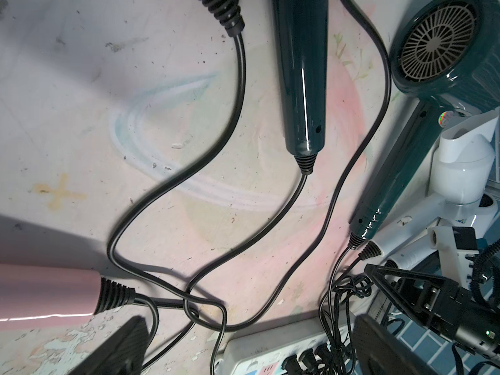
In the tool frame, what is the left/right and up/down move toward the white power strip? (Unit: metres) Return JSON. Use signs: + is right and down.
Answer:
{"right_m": 0.01, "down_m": 0.22}
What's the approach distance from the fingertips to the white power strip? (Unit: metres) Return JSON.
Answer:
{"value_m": 0.11}
